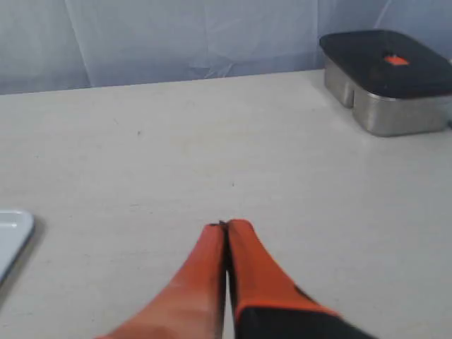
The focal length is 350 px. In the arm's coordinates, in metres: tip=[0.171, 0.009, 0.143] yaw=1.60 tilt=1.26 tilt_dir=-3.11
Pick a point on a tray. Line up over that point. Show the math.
Tray: pixel (10, 234)
Spot straight below the gripper: below the picture
Gap right in the picture ~ -0.222 m
Gap up in the picture ~ 0.163 m
Picture right, in the arm's axes = (cos(yaw), sin(yaw)) = (cos(1.60), sin(1.60)) = (-0.029, 1.000)
Picture up, in the arm's axes = (-sin(yaw), cos(yaw)) = (-1.000, -0.029)
Move = gap right * picture right + gap up * picture up = -0.222 * (-0.029, 1.000) + 0.163 * (-1.000, -0.029) = (-0.157, -0.227) m
Goal = tip + move = (0.171, 0.009) + (-0.157, -0.227) = (0.014, -0.218) m
Distance to move = sqrt((-0.157)**2 + (-0.227)**2) = 0.276 m
Already lined up (within 0.02 m)? 0.276 >= 0.02, so no
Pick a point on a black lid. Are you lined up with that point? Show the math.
Black lid: pixel (388, 78)
Spot straight below the gripper: below the picture
Gap right in the picture ~ 0.220 m
Gap up in the picture ~ 0.358 m
Picture right, in the arm's axes = (cos(yaw), sin(yaw)) = (cos(1.60), sin(1.60)) = (-0.029, 1.000)
Picture up, in the arm's axes = (-sin(yaw), cos(yaw)) = (-1.000, -0.029)
Move = gap right * picture right + gap up * picture up = 0.220 * (-0.029, 1.000) + 0.358 * (-1.000, -0.029) = (-0.364, 0.210) m
Goal = tip + move = (0.171, 0.009) + (-0.364, 0.210) = (-0.193, 0.219) m
Distance to move = sqrt((-0.364)**2 + 0.210**2) = 0.420 m
Lined up (within 0.02 m)? 0.420 >= 0.02, so no
